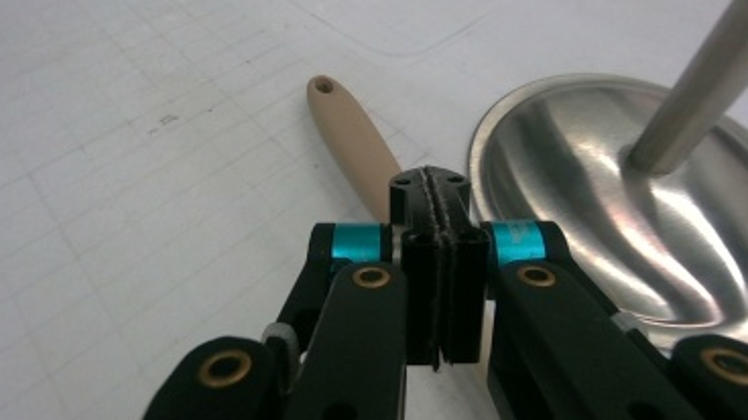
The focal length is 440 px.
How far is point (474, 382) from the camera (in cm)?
14.9
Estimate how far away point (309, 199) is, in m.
0.193
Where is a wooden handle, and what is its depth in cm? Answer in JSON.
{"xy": [352, 134], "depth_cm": 20.1}
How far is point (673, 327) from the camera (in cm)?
15.2
